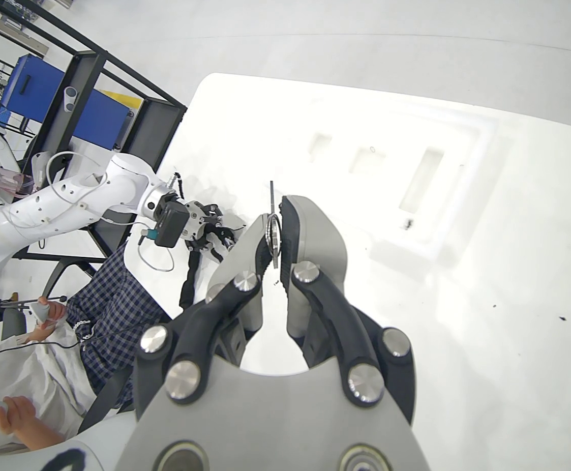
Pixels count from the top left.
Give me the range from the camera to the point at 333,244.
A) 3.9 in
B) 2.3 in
A
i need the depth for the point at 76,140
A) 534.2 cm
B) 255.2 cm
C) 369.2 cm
B
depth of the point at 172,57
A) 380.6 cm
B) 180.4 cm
B
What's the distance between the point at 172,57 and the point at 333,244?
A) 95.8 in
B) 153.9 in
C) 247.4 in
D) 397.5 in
A
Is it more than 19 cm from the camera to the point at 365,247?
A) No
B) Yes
B
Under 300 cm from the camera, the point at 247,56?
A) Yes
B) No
A
